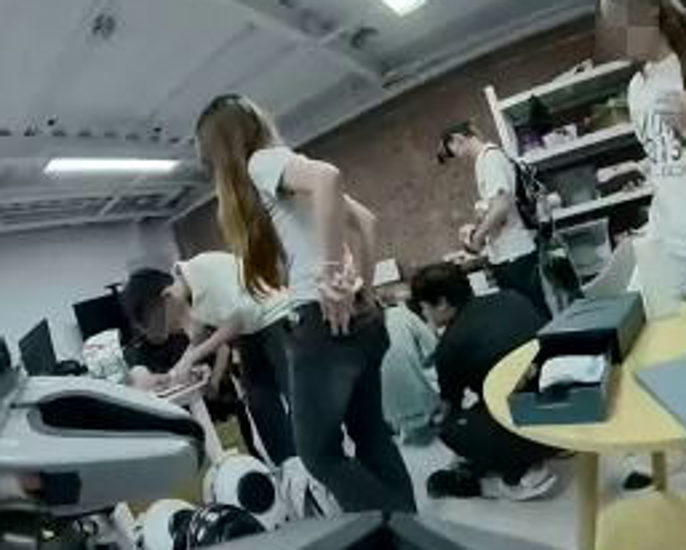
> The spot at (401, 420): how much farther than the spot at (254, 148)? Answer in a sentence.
Along the optical axis, the spot at (401, 420) lies beyond the spot at (254, 148) by 0.86 m.
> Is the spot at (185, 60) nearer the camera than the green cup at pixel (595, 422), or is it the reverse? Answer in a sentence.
I can't see the green cup here.
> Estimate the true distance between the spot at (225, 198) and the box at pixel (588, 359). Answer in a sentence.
The vector from the spot at (225, 198) to the box at pixel (588, 359) has a length of 1.04 m.
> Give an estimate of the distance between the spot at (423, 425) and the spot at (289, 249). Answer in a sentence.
The vector from the spot at (423, 425) to the spot at (289, 249) has a length of 1.36 m.
